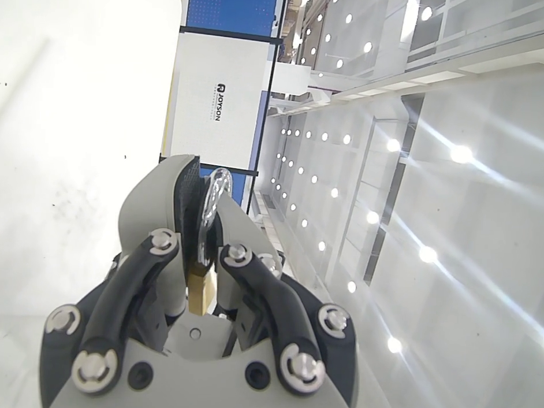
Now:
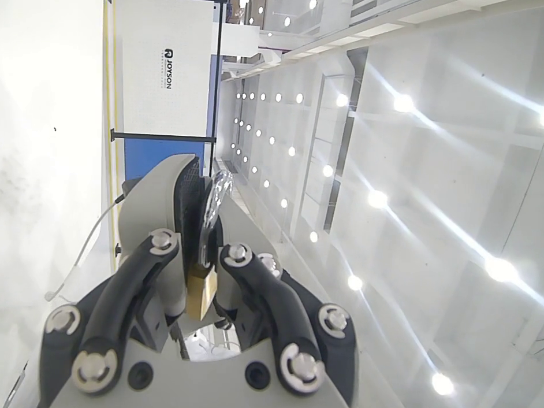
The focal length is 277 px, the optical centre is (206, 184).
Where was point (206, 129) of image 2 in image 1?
[249, 162]
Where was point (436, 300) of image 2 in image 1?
[486, 375]
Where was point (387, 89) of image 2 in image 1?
[441, 139]
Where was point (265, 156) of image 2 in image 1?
[305, 195]
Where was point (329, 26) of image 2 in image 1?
[383, 70]
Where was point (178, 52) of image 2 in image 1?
[230, 87]
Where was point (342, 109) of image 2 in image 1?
[392, 154]
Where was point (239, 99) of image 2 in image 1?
[284, 135]
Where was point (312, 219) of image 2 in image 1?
[351, 267]
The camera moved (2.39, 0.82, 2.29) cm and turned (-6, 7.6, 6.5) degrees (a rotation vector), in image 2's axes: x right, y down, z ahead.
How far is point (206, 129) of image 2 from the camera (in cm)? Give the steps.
In image 1: (249, 162)
Lens distortion: small
With the camera's turn undone = (249, 162) rotated by (6, -7.6, -6.5) degrees = (208, 130)
Shift in x = 208 − 206 = 2 px, too small to triangulate
Depth ≈ 295.5 cm
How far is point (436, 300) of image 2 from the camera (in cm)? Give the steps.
In image 1: (486, 375)
Lens distortion: too large to triangulate
Depth ≈ 292.4 cm
